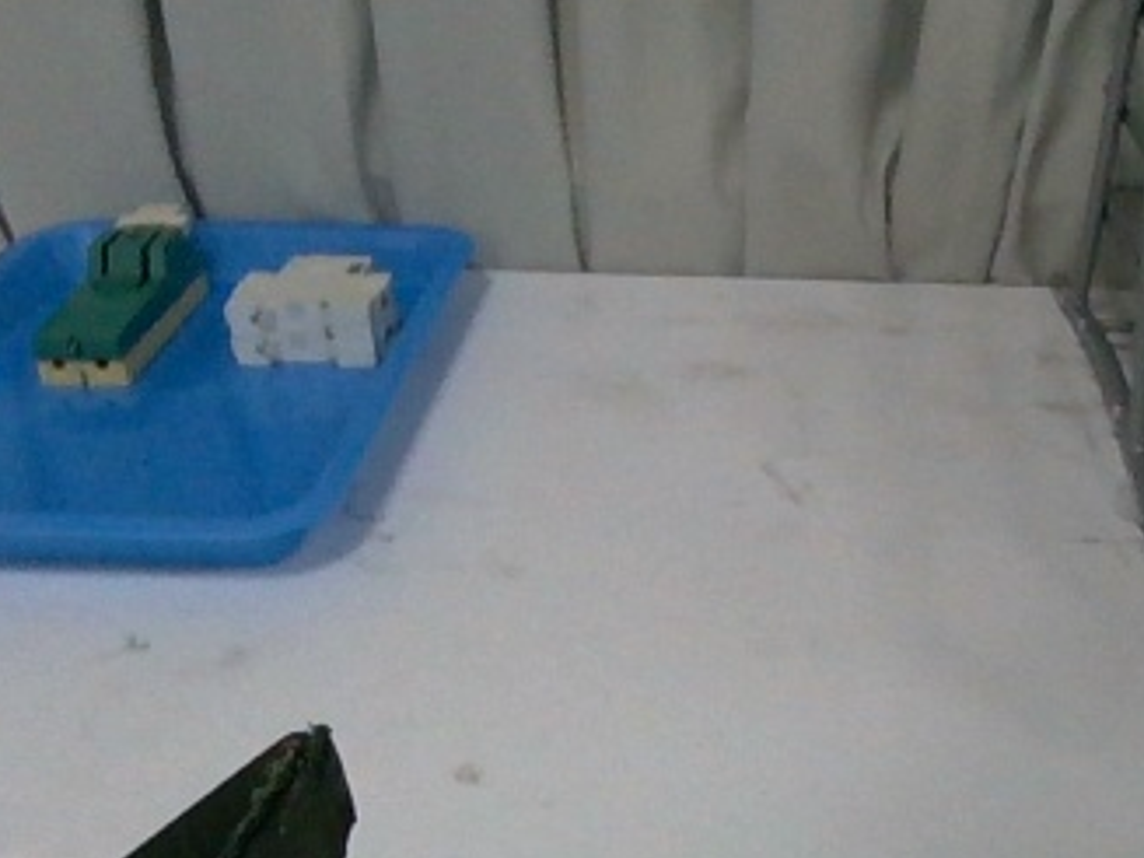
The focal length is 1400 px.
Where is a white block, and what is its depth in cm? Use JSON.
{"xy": [316, 316], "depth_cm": 70.0}
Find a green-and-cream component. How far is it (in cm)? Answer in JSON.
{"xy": [120, 292], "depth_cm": 73.7}
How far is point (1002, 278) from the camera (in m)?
0.799
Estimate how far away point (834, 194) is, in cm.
76.8
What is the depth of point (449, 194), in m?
0.793
